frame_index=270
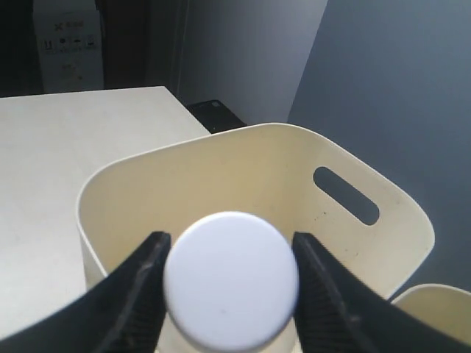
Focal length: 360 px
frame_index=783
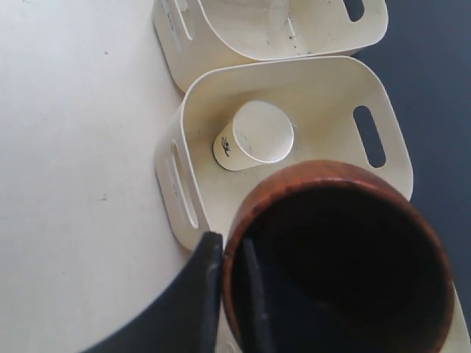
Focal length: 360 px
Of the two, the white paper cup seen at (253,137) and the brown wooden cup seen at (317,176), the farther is the white paper cup.
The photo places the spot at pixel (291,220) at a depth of 140 millimetres.
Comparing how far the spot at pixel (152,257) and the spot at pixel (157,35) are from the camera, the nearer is the spot at pixel (152,257).
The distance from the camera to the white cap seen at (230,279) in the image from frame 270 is 92 millimetres.
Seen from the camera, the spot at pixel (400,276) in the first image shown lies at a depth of 251 millimetres.
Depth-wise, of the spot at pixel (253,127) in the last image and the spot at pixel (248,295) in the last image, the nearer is the spot at pixel (248,295) in the last image.
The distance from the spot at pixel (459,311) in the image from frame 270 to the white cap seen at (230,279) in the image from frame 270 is 210 millimetres.
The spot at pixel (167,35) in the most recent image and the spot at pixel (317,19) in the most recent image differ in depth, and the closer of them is the spot at pixel (167,35) in the most recent image.
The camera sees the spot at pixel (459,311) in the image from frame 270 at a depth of 231 millimetres.
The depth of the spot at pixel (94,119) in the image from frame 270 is 543 millimetres.
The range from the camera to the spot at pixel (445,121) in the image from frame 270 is 551 millimetres.
